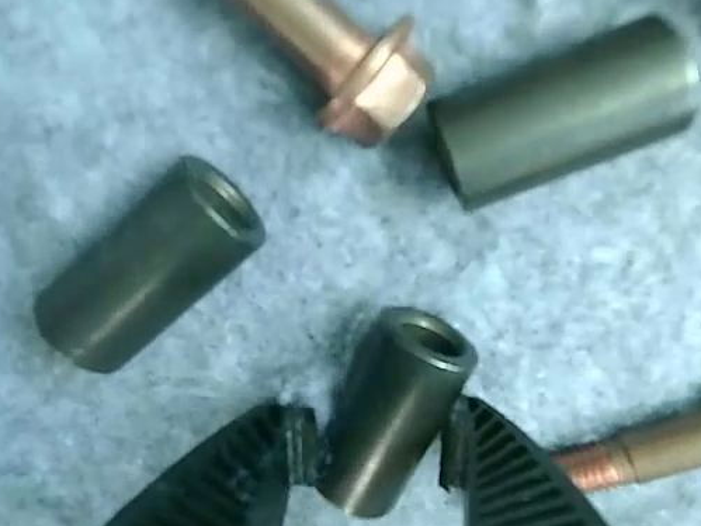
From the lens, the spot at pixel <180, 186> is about 0.09 metres away.
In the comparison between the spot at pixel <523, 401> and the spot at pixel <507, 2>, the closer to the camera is the spot at pixel <507, 2>.
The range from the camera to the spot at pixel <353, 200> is 0.10 metres.
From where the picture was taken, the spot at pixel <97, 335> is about 0.10 metres away.
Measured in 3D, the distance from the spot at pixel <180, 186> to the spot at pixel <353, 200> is 0.03 metres.
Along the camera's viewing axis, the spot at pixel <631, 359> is 0.11 metres out.
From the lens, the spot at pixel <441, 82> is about 0.10 metres away.
